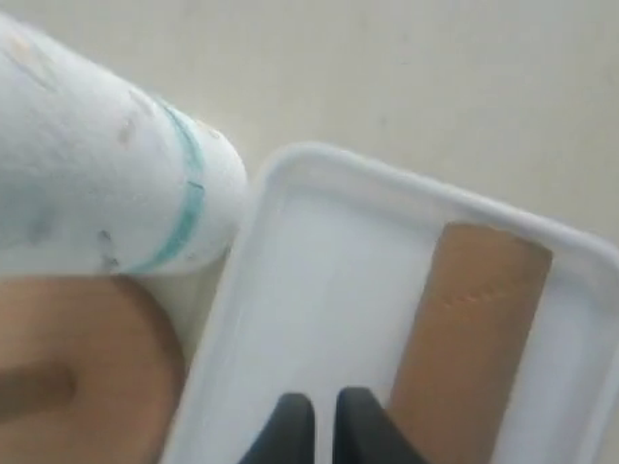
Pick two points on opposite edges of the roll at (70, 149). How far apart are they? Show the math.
Physical size ≈ 7.3 cm
Endpoints: (70, 51), (70, 273)
Size in the image = 273 - 51 = 222 px
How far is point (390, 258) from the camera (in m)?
0.332
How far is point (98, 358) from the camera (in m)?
0.346
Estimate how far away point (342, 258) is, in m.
0.337
